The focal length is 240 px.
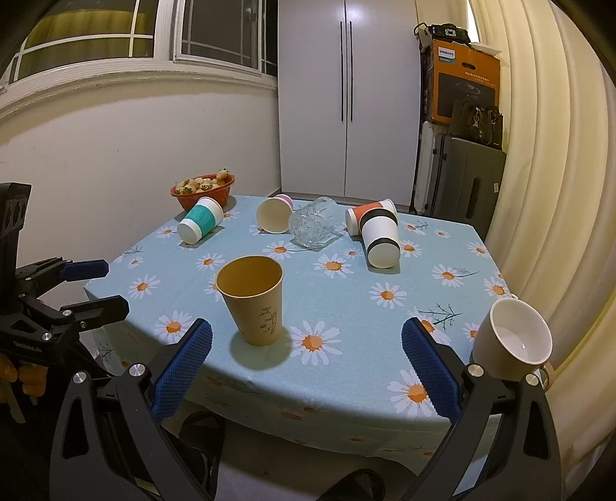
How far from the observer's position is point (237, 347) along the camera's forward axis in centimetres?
25.5

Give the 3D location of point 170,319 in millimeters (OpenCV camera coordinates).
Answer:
(-189, 88, 286)

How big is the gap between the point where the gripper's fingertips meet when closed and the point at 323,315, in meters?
0.176

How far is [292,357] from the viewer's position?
24.6cm

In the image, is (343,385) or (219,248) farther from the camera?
(219,248)

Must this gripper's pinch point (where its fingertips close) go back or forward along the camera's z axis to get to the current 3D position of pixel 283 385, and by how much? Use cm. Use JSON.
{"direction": "forward", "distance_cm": 8.7}

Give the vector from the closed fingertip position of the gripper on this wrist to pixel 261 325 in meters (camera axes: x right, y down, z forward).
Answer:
(-0.046, 0.034, 0.105)

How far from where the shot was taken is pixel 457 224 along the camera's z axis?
0.519 metres

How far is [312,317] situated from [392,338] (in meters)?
0.105

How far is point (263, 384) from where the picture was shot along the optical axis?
216 mm

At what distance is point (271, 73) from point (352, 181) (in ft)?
3.389

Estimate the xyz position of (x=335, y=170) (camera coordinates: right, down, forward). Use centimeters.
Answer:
(22.0, -61.9, 163.5)

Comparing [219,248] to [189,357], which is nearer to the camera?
[189,357]

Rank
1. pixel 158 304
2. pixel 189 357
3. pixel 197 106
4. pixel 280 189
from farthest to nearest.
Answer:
pixel 280 189 → pixel 197 106 → pixel 158 304 → pixel 189 357

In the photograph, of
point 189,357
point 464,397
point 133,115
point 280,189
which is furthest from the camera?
point 280,189

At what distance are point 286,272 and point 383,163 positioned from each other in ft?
4.693

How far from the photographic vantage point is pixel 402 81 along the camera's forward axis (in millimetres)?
1136

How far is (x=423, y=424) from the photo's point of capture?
6.73 inches

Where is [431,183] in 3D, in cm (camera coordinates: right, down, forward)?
(73.8, -42.6, 119.5)

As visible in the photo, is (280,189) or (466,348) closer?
(466,348)

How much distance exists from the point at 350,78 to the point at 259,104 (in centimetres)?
63.8

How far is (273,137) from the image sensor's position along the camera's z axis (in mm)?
1594

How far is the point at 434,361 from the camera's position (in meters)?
0.074

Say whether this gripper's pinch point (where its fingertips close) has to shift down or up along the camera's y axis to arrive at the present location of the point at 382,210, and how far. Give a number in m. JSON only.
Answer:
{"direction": "up", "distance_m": 0.117}

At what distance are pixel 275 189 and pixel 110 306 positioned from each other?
5.812ft

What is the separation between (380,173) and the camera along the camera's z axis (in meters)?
1.546

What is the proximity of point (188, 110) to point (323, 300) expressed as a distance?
98.7 centimetres
